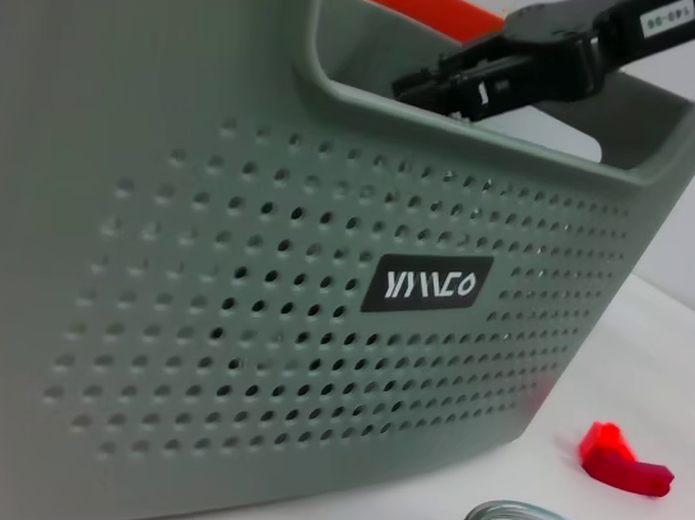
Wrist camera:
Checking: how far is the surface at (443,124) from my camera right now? 219 millimeters.
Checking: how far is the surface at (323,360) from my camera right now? 253 millimeters.
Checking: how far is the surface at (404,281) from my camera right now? 256 millimeters.
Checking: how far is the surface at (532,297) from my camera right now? 317 millimeters.
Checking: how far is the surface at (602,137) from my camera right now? 412 millimeters.
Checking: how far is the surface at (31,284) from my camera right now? 182 millimeters.
